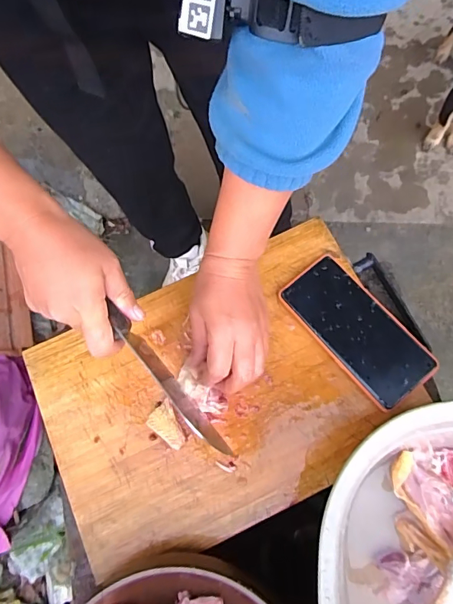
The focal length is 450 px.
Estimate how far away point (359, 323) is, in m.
0.45
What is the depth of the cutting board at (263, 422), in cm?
45.1
